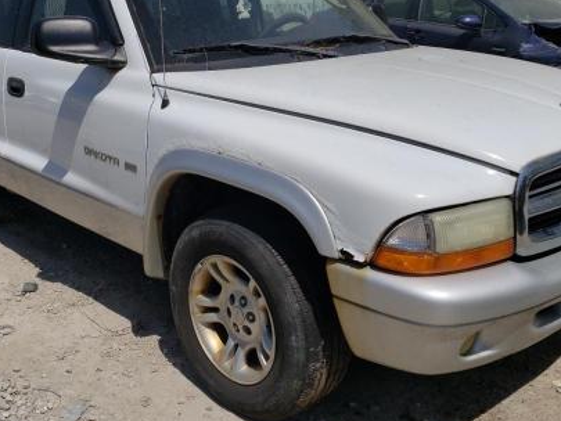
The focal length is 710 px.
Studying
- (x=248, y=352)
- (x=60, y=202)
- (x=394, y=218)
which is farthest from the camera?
(x=60, y=202)

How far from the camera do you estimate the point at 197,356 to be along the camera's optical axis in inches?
124

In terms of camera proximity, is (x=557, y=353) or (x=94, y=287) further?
(x=94, y=287)

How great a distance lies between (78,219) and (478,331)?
7.24 ft

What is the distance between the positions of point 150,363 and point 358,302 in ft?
4.63

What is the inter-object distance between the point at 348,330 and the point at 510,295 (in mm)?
554

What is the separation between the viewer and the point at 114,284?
4.25 metres

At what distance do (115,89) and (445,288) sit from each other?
1.81 m

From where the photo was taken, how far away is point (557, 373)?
10.9 feet

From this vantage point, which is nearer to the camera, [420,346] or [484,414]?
[420,346]

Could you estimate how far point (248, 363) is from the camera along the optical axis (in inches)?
119

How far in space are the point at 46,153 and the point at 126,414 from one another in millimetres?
1509

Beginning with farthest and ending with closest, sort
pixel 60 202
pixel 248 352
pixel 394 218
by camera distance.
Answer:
pixel 60 202 > pixel 248 352 > pixel 394 218

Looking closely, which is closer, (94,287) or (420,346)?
(420,346)

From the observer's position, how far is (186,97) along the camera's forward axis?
3.01 meters

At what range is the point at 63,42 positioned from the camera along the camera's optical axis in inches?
121

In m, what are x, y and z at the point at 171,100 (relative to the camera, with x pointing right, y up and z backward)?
(-0.48, 0.48, -3.05)

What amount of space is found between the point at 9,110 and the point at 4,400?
1.71 meters

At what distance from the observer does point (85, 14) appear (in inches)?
140

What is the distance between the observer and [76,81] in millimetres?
3455

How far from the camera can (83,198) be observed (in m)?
3.57

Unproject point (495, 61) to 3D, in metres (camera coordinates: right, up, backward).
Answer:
(1.11, 0.77, -3.69)

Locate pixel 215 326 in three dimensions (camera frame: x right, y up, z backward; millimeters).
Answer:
(-286, -503, -3128)
